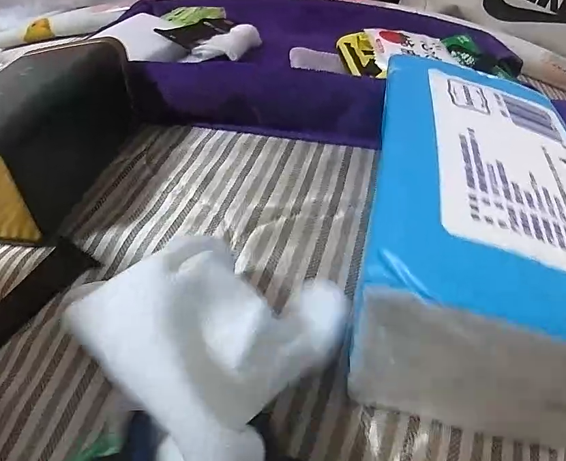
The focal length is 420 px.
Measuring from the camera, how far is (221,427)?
0.093 m

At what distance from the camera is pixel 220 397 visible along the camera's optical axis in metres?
0.099

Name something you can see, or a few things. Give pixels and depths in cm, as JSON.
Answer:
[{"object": "blue tissue pack", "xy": [498, 222], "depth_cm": 10.1}, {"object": "white sock", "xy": [212, 345], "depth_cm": 10.8}]

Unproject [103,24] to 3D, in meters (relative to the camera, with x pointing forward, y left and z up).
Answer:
(0.426, 0.193, 0.256)

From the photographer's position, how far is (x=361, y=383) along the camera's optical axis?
0.113 m

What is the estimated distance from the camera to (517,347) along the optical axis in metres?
0.085

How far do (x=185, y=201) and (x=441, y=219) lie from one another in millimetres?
130

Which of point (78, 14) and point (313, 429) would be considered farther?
point (78, 14)

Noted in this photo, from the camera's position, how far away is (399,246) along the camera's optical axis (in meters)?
0.095

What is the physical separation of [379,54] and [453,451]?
0.239m

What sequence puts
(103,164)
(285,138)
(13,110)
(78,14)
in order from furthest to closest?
1. (78,14)
2. (285,138)
3. (103,164)
4. (13,110)

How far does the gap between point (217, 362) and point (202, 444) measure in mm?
23

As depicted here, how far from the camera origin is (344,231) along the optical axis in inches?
7.27

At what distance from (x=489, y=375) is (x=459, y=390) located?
1.2cm

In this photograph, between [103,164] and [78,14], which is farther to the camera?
[78,14]

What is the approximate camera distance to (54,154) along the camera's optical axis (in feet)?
0.566

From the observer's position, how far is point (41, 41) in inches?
18.08

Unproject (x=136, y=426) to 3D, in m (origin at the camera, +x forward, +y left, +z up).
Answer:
(0.095, 0.037, -0.050)
